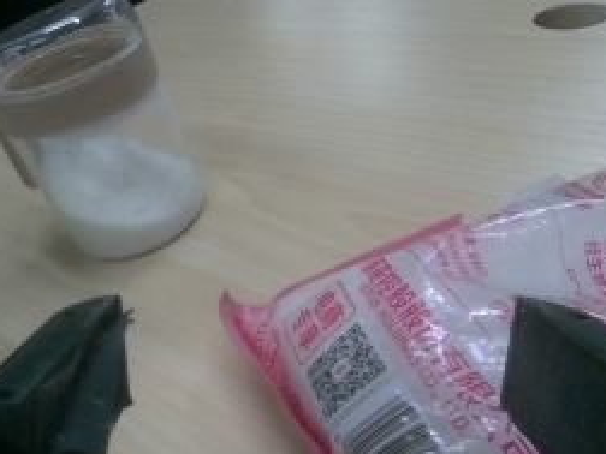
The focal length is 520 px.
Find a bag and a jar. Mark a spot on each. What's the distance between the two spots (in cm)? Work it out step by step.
Bag: pixel (434, 342), depth ≈ 12.9 cm
Jar: pixel (92, 145), depth ≈ 23.5 cm
Gap in the image plane ≈ 14.3 cm
Depth gap = 23.5 − 12.9 = 10.6 cm
Total distance = √(gap in the image plane² + depth gap²) = √(14.3² + 10.6²) = 17.8 cm
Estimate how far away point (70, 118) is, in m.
0.22
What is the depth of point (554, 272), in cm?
15.1
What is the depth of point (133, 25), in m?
0.25
